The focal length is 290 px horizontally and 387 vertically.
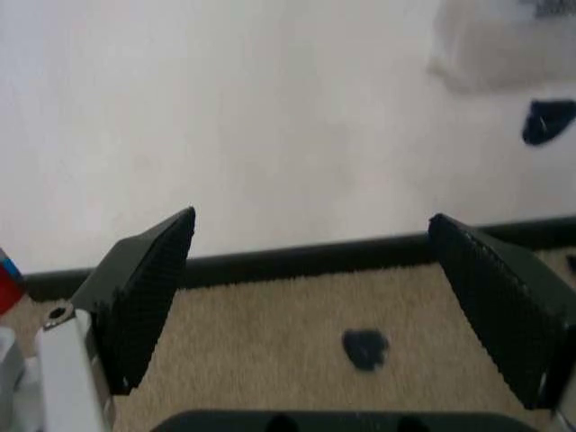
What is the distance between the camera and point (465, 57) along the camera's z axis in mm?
305

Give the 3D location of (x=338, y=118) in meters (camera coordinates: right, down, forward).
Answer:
(0.061, -0.088, 0.343)

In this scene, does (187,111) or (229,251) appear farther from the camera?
(229,251)

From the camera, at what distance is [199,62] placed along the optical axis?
30.6cm

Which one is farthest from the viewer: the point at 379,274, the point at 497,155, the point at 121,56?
the point at 379,274

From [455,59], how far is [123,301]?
1.151 ft

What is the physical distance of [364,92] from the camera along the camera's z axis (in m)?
0.33

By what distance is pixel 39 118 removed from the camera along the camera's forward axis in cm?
33.4

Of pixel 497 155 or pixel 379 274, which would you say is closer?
pixel 497 155

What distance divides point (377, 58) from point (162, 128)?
250mm

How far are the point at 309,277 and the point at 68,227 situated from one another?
14.35 inches

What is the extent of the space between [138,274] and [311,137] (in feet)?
0.96

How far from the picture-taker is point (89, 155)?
0.36 m

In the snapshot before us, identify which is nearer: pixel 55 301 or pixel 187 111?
pixel 187 111

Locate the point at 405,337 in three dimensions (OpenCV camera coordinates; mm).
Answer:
(167, 126, 412)

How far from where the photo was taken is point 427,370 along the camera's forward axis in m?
0.39

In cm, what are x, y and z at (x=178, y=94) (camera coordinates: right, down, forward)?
(-12.1, -10.4, 32.3)

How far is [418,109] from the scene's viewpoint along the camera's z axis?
0.34 meters

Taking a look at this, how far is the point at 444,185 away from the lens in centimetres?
39.7

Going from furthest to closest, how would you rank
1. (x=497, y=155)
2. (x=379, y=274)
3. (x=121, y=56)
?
(x=379, y=274) > (x=497, y=155) > (x=121, y=56)

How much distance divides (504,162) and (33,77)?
566 millimetres

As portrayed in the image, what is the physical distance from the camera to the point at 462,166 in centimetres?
38.2

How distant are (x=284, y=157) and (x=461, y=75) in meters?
0.21
